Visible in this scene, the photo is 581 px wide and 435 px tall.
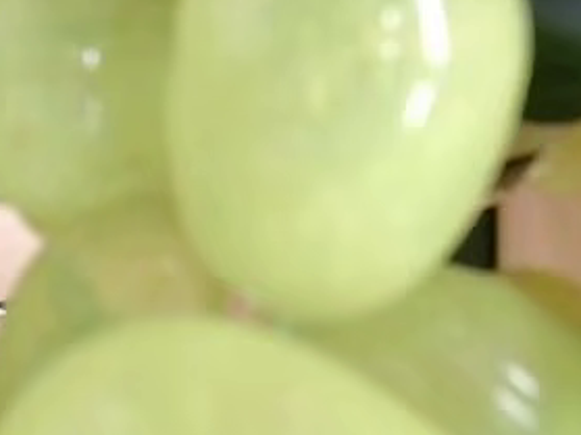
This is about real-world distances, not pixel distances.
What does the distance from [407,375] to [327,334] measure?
0.010 m

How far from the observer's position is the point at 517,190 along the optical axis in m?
0.099

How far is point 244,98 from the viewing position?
2.51 inches

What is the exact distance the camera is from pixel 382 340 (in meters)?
0.079

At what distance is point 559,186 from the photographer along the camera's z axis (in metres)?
0.090

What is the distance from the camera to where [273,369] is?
0.230 feet

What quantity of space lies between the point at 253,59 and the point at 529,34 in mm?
29

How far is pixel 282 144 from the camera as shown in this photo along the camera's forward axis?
0.063 meters

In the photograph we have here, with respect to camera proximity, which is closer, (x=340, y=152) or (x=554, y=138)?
(x=340, y=152)

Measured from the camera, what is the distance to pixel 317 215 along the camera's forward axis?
2.58 inches

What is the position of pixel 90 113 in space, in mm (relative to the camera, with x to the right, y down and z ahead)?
(-23, -12, 72)

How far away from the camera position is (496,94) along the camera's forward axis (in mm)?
65

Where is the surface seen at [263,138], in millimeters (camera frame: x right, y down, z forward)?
(-3, -8, 64)

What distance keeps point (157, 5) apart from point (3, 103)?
0.021m

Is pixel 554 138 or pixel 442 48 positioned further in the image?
pixel 554 138
